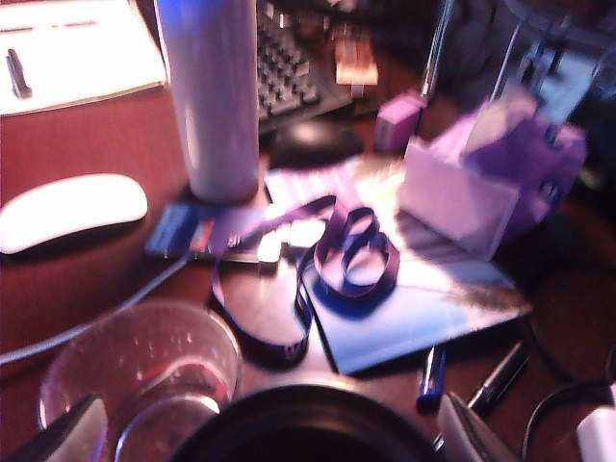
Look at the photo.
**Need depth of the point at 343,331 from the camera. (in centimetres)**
about 29.5 cm

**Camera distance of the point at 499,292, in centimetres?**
about 31.5 cm

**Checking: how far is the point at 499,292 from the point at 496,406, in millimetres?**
about 80 mm

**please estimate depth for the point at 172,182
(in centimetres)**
about 40.9 cm

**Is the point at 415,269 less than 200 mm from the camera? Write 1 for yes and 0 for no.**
0

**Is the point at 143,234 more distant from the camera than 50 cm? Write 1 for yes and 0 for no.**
0

